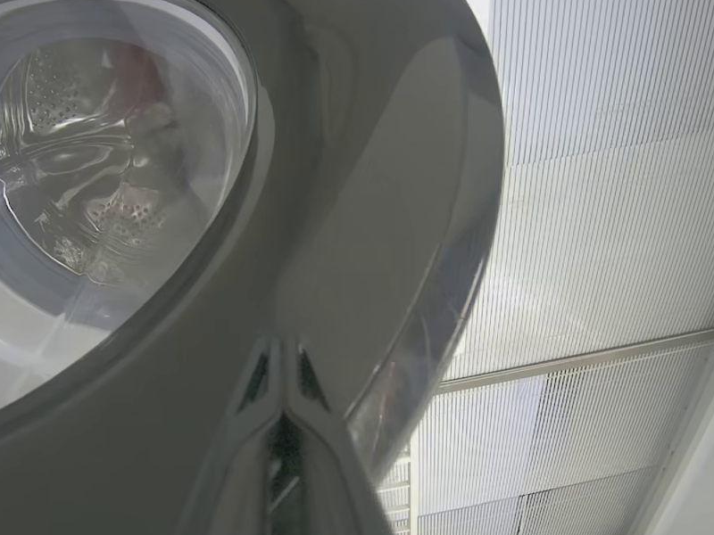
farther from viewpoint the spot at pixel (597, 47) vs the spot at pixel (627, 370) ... the spot at pixel (627, 370)
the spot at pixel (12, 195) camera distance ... 0.39 meters
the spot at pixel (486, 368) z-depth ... 1.85 meters
